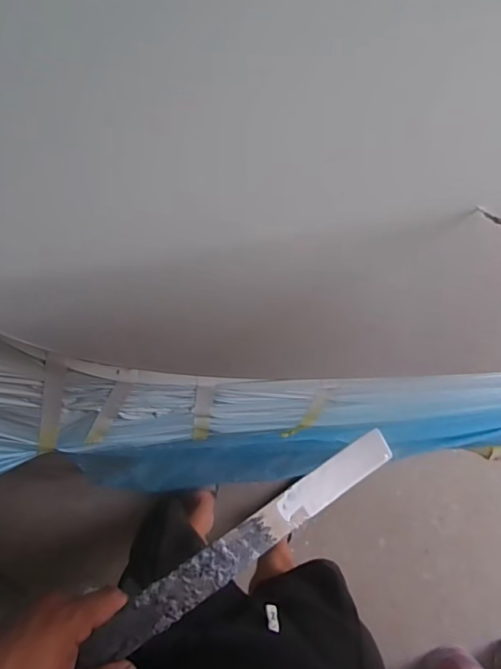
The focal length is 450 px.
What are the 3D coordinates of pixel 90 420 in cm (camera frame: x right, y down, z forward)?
(-13.5, 7.3, 37.6)

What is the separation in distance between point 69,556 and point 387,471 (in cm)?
91.1

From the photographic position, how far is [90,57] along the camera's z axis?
31.3 centimetres

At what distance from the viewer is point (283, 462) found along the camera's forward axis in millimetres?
586

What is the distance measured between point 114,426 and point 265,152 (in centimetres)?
29.4

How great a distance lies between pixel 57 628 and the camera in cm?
29.9

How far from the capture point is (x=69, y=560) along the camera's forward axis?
4.020ft

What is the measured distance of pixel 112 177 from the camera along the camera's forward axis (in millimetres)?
353

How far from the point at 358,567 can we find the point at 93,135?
130.0 cm

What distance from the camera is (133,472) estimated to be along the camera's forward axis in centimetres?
61.3

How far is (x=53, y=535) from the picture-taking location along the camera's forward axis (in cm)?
120.8

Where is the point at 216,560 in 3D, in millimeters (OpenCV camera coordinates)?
(-26, 177, 352)

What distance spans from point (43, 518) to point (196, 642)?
3.045 feet

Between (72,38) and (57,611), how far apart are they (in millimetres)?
384

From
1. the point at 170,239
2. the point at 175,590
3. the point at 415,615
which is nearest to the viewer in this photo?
the point at 175,590

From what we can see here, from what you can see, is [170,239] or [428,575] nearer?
[170,239]

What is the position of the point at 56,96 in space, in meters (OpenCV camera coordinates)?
(-0.129, -0.158, 0.300)

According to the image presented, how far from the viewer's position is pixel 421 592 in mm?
1216

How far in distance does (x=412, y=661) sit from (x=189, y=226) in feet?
4.32

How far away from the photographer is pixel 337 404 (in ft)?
1.37

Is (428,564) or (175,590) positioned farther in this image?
(428,564)

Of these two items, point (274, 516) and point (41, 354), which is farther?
point (274, 516)

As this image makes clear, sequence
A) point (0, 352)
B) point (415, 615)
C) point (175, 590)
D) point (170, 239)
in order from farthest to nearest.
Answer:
point (415, 615), point (170, 239), point (175, 590), point (0, 352)
